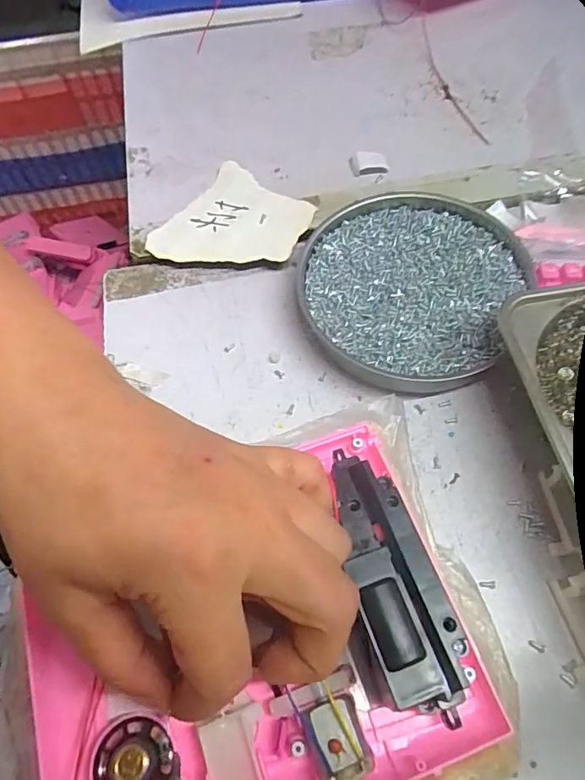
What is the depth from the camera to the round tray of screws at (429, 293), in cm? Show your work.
Edges: (295, 285), (535, 285)
Actual size across the line of sight ≈ 14.8 cm
Size in the image = 535 - 295 = 240 px
Focal length ≈ 510 px
Depth = focal length × actual size / size in the image = 510 × 14.8 / 240 = 31.4 cm
